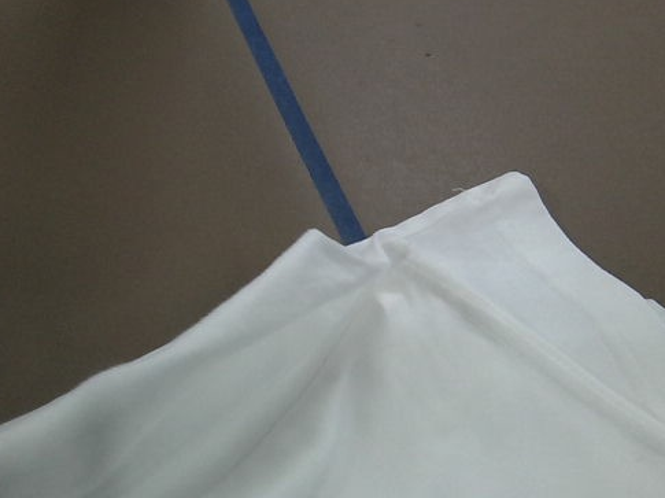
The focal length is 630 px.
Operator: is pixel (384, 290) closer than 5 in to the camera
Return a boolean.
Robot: false
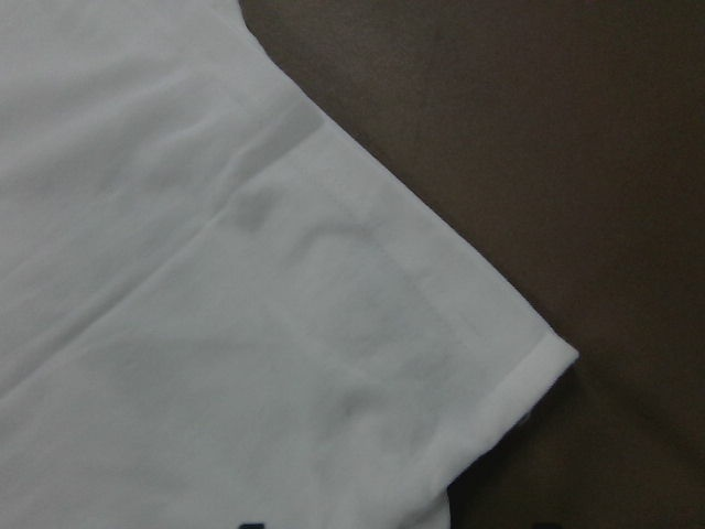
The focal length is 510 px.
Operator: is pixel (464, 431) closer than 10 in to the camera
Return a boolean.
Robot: true
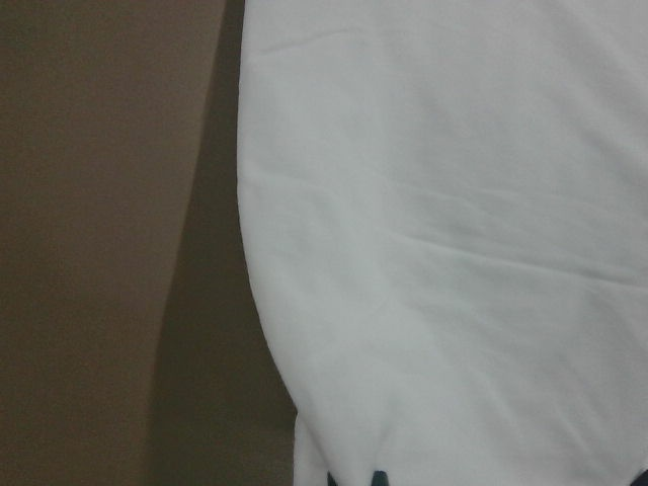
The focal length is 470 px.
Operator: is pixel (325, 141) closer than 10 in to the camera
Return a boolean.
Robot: true
